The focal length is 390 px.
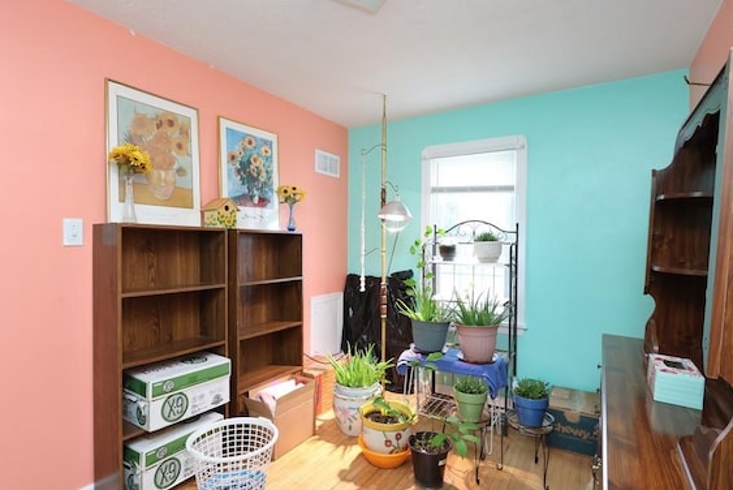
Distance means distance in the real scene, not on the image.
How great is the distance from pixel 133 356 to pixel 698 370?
2457 mm

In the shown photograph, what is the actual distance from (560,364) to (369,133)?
8.21 feet

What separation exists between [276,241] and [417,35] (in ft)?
5.54

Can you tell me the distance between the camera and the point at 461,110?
318 cm

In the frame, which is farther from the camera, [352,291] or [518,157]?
[352,291]

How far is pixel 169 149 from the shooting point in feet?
7.27

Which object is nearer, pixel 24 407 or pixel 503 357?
pixel 24 407

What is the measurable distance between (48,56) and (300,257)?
174cm

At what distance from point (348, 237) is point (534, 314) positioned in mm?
1787

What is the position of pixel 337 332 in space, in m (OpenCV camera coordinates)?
(-0.27, 0.82, 3.63)

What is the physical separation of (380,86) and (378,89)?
0.18ft

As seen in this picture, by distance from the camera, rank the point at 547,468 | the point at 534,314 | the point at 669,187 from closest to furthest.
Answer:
the point at 669,187
the point at 547,468
the point at 534,314

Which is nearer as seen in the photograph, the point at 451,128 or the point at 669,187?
the point at 669,187

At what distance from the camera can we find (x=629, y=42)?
2.11 metres

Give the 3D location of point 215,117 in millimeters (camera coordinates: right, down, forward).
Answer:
(-973, -817, 2495)

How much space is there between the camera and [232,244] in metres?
2.36

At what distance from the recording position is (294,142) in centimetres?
314

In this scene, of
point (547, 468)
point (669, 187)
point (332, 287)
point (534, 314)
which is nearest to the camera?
point (669, 187)

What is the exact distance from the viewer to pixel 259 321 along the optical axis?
284cm

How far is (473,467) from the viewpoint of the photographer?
2303mm

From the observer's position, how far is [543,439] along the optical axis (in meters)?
2.27

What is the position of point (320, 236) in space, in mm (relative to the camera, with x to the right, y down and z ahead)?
(-408, -76, 3471)

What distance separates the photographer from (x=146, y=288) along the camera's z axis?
6.95 ft
